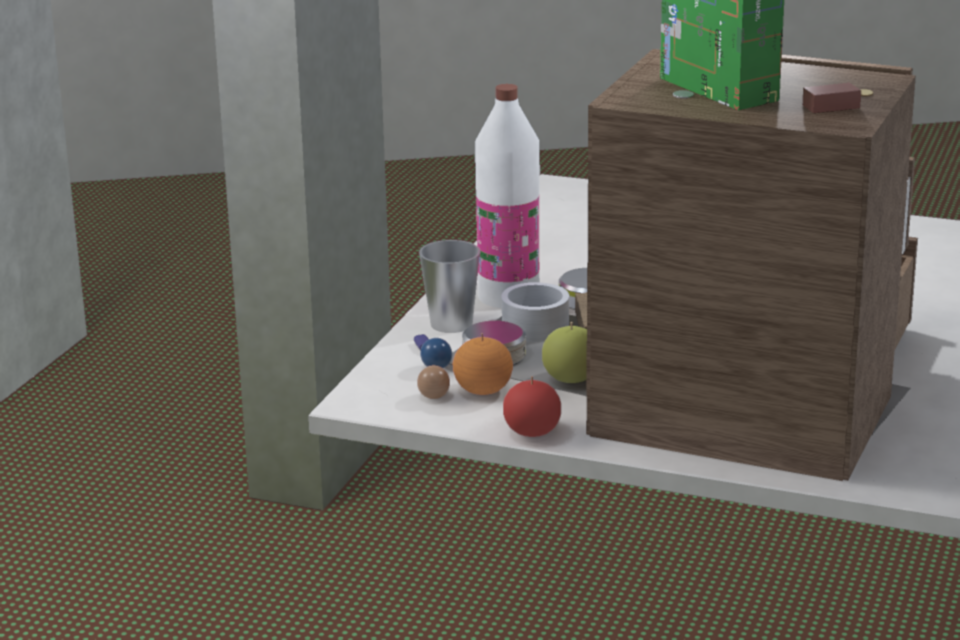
Operator: How long is it, the bottle? A rough figure will do. Reply in plain English.
Robot: It comes to about 0.3 m.
Operator: In the real world, how wide is the roll of tape at x=536, y=308? A rough figure will do. Reply in plain English.
Robot: Looks like 0.1 m.
Operator: What distance is the cup at x=450, y=283 from the camera at? A rough figure will do. Reply in plain English.
Robot: 2.7 m.
